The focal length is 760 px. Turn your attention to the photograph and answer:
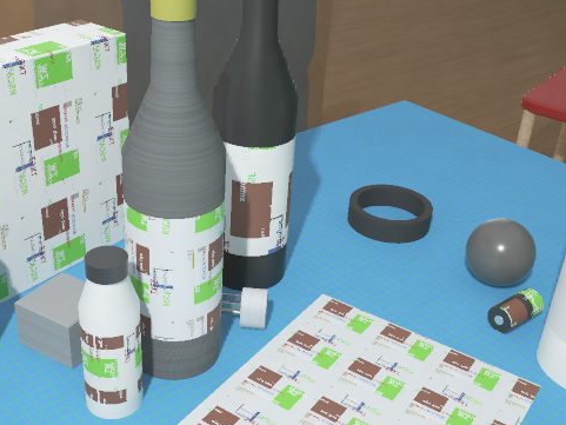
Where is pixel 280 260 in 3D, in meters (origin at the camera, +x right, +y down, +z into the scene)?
(-0.002, 0.046, 0.726)

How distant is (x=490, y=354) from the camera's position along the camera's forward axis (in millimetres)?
664

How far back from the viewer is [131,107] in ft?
3.554

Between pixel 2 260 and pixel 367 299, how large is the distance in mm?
337

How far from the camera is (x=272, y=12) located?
0.619m

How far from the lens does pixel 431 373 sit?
636mm

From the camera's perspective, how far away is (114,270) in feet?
1.670

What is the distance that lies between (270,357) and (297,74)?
742 millimetres

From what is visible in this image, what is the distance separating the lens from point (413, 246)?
815 mm

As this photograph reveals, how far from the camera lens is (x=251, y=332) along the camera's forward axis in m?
0.667

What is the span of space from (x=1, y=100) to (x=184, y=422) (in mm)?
294

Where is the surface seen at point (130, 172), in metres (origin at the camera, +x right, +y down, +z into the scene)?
(-0.108, -0.028, 0.529)

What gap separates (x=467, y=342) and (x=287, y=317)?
0.531 feet

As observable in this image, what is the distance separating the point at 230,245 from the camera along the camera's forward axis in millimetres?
700

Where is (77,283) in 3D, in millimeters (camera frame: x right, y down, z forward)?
(-176, 60, 638)

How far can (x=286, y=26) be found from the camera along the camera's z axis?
4.026ft
